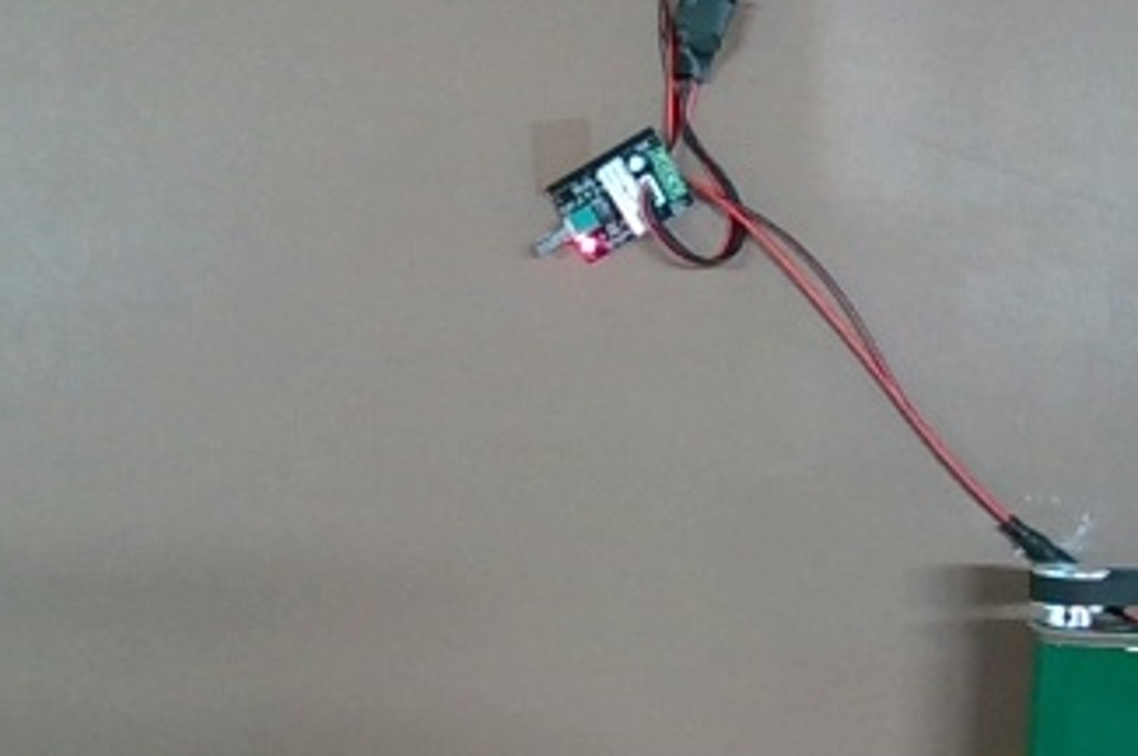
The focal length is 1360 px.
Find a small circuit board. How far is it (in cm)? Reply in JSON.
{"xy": [628, 187], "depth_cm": 54.1}
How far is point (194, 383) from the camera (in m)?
0.56
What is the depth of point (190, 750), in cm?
57.3
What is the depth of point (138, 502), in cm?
56.5
